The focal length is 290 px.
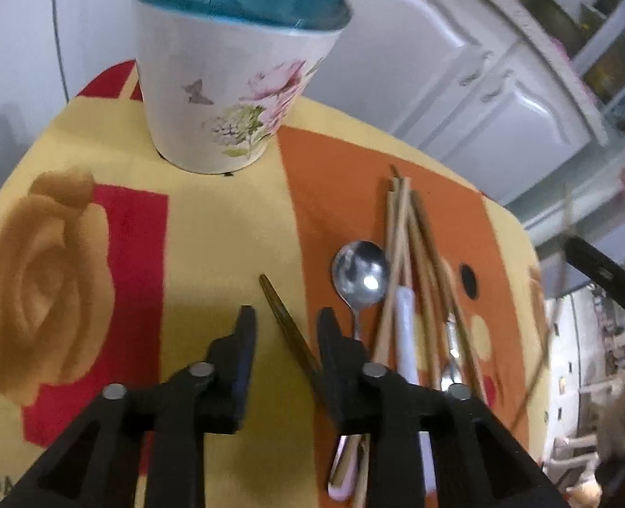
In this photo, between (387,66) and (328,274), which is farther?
(387,66)

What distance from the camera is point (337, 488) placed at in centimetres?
12.8

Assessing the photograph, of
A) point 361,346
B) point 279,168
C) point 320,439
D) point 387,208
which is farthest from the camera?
point 387,208

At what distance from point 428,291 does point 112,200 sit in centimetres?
22.7

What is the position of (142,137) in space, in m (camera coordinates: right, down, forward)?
(-0.119, -0.083, 0.168)

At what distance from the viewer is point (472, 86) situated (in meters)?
0.464

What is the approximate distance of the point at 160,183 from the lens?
0.161 m

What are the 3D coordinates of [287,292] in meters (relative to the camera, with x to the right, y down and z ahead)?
(-0.014, 0.022, 0.167)

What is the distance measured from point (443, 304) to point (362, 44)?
1.529 feet

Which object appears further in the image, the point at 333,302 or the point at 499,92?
the point at 499,92

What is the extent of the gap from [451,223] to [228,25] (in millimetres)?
255

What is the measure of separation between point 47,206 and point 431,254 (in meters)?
0.286

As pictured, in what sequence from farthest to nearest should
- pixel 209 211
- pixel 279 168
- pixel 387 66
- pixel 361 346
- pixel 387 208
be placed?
1. pixel 387 66
2. pixel 387 208
3. pixel 279 168
4. pixel 209 211
5. pixel 361 346

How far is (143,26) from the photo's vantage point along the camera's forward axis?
0.260ft

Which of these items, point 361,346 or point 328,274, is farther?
point 328,274

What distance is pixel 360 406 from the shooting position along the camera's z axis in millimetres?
71

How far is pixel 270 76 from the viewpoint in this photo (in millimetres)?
111

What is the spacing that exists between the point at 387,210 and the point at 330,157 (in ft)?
0.210

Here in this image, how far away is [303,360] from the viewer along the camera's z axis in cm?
15.4

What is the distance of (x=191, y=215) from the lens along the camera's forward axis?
0.530 ft

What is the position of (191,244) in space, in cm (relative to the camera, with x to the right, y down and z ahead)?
(-6.9, -0.5, 15.5)

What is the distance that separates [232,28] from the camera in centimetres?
8.1

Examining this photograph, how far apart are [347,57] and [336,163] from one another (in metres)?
0.368
